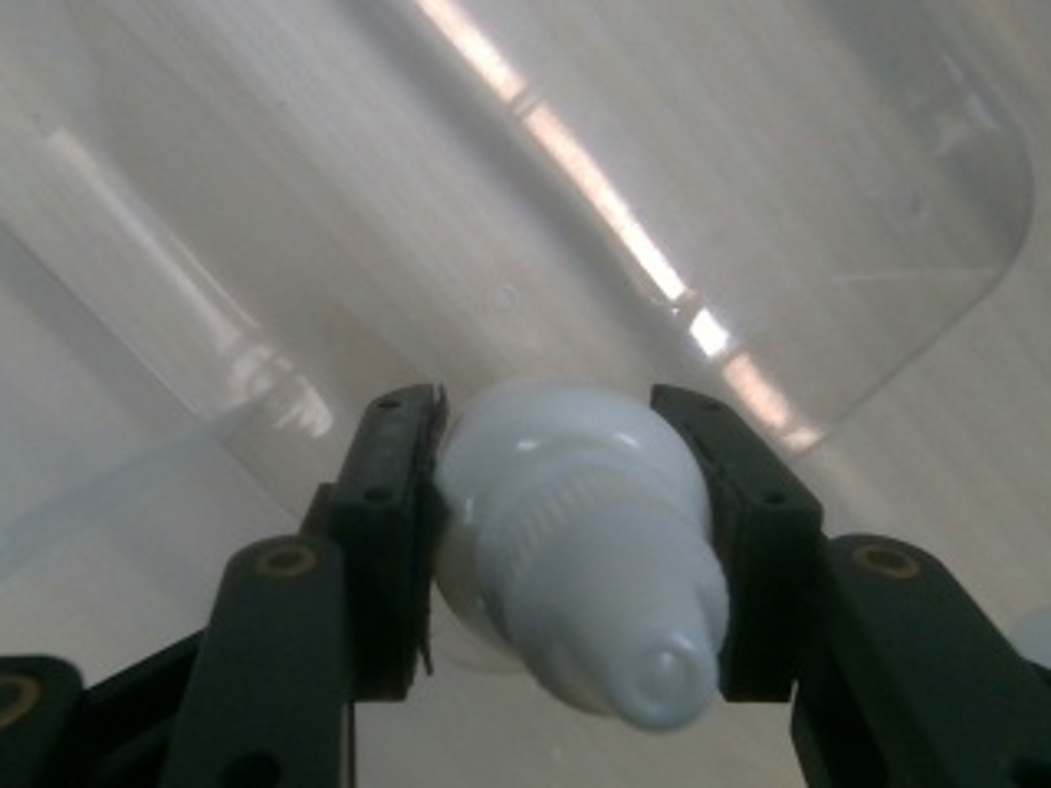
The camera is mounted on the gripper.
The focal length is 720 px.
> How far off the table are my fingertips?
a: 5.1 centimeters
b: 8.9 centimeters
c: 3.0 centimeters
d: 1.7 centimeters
a: 5.1 centimeters
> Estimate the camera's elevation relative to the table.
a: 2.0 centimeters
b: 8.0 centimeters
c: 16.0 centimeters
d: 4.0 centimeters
c: 16.0 centimeters
